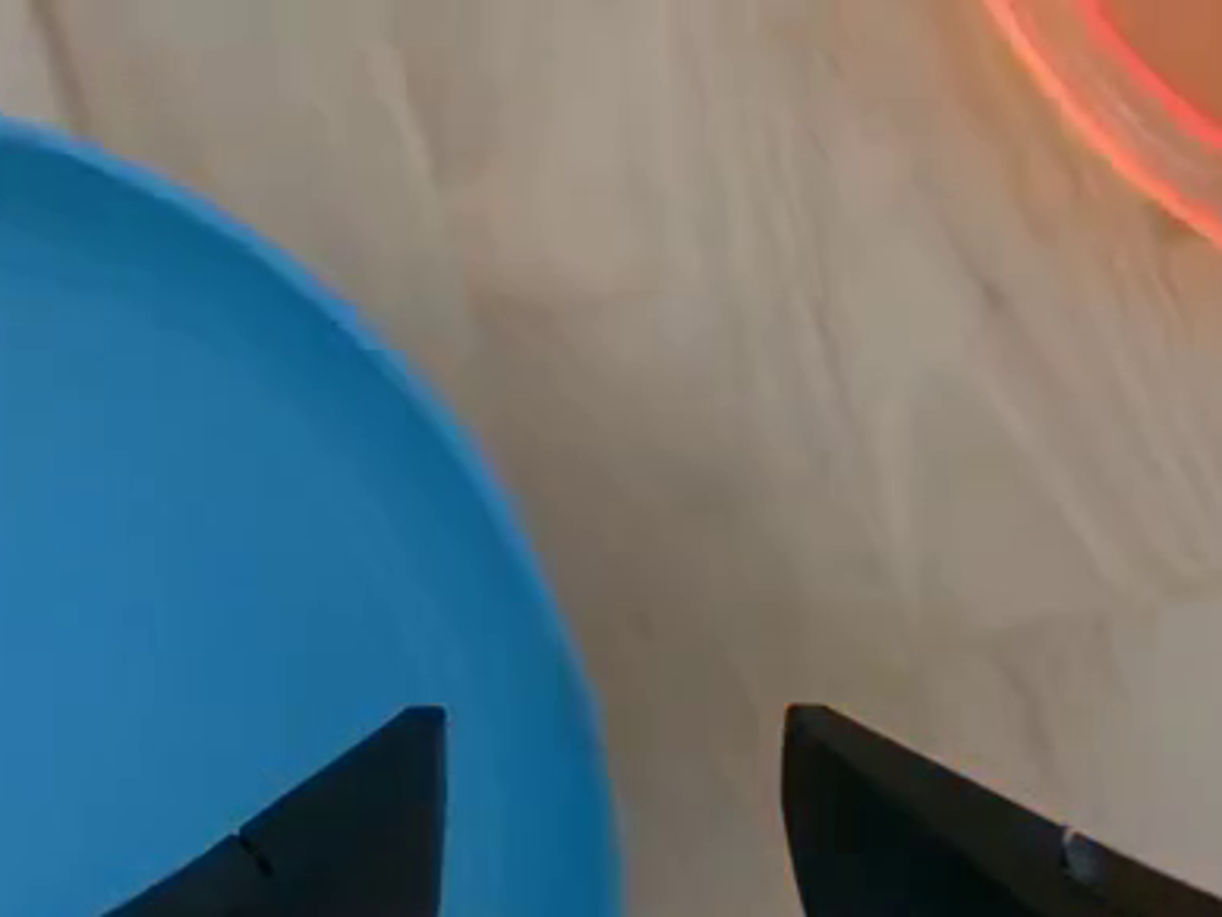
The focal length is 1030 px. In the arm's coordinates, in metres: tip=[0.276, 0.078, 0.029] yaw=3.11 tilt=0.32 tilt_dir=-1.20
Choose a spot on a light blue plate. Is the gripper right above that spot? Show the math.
Light blue plate: pixel (7, 527)
Where the gripper would land: (618, 684)
Gap right in the picture ~ -0.091 m
Gap up in the picture ~ 0.022 m
Picture right, in the arm's axes = (cos(yaw), sin(yaw)) = (cos(3.11), sin(3.11)) = (-1.000, 0.032)
Picture up, in the arm's axes = (-sin(yaw), cos(yaw)) = (-0.032, -1.000)
Move = gap right * picture right + gap up * picture up = -0.091 * (-1.000, 0.032) + 0.022 * (-0.032, -1.000) = (0.090, -0.025) m
New position = tip + move = (0.276, 0.078) + (0.090, -0.025) = (0.366, 0.053) m
Length of the move = sqrt(0.090**2 + (-0.025)**2) = 0.093 m
Lined up (within 0.02 m)? 0.093 >= 0.02, so no
